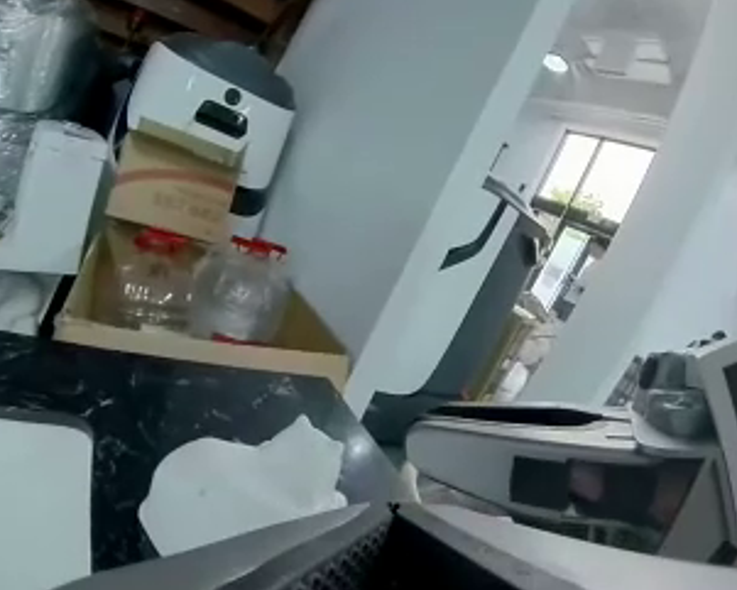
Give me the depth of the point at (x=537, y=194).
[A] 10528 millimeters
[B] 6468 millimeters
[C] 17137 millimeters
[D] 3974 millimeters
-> [B] 6468 millimeters
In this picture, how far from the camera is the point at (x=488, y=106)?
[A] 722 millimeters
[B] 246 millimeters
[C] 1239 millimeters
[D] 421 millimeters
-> [A] 722 millimeters
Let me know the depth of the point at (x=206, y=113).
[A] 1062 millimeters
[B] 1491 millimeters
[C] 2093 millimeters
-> [A] 1062 millimeters
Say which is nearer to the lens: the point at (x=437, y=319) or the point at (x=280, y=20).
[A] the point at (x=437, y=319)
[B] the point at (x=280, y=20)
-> [A] the point at (x=437, y=319)
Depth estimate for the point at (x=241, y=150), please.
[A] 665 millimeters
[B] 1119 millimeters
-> [B] 1119 millimeters
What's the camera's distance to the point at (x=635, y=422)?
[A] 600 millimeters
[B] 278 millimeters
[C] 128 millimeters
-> [C] 128 millimeters
